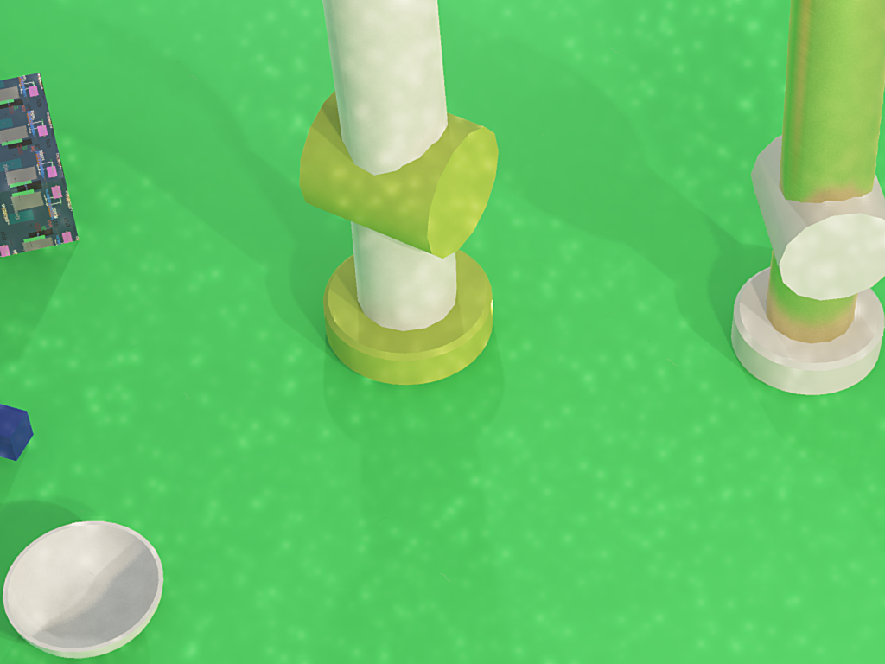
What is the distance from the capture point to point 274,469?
151.0 centimetres

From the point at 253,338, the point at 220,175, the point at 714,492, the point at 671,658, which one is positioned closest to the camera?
the point at 671,658

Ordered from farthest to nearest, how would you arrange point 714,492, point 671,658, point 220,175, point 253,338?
point 220,175 > point 253,338 > point 714,492 > point 671,658

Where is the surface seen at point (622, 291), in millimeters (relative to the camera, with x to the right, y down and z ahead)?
(141, -32, 1620)

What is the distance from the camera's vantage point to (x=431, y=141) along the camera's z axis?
1423 mm

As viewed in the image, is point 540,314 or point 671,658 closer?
point 671,658

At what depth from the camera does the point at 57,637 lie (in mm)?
1410

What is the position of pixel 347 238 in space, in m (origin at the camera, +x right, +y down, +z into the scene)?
(-0.076, -0.076, 1.670)

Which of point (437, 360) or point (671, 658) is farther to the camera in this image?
point (437, 360)

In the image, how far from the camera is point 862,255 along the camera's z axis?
1.445 m

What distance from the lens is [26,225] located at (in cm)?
164.9

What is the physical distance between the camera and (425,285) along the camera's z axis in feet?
4.988

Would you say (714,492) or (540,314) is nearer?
(714,492)

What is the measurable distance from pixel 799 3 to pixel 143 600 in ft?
1.952

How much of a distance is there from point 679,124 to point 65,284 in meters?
0.531

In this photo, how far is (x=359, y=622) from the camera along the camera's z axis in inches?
55.75

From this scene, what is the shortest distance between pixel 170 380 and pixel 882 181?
60.3 cm

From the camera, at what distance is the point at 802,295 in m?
1.468

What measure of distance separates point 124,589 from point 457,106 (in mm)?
554

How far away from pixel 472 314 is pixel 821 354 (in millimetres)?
261

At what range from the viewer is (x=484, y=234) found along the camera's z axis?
1.667m

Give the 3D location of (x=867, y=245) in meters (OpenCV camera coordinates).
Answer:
(0.296, -0.060, 1.438)

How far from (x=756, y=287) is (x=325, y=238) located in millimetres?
351
